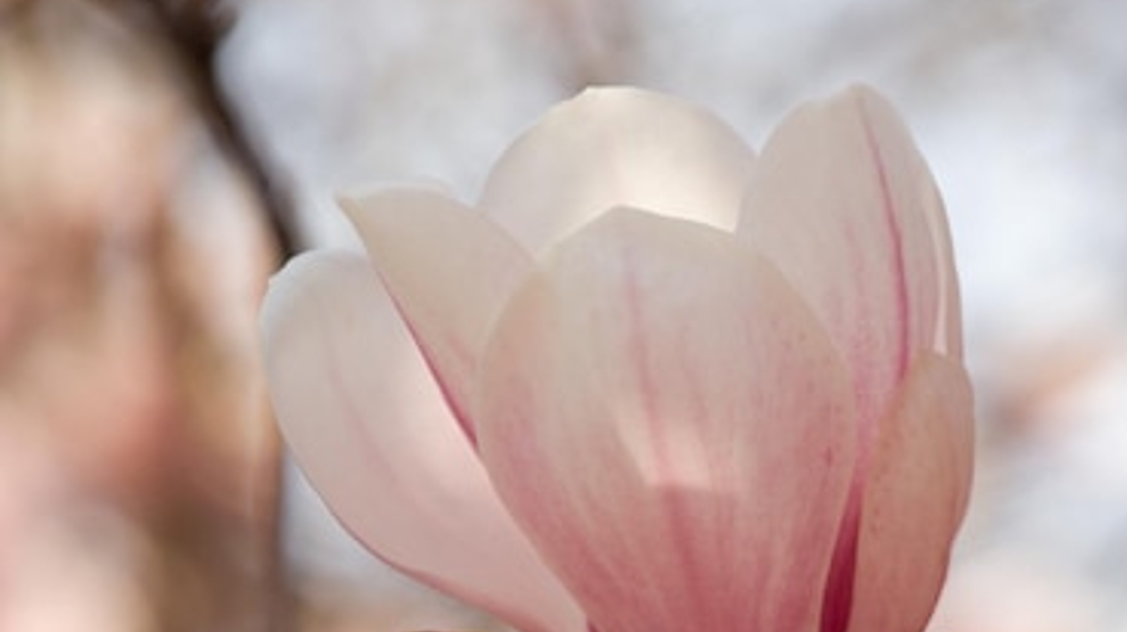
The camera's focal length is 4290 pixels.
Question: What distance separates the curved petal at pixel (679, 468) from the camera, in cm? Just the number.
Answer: 46.3

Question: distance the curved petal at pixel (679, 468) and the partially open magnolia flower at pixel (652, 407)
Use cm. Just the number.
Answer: 0.8

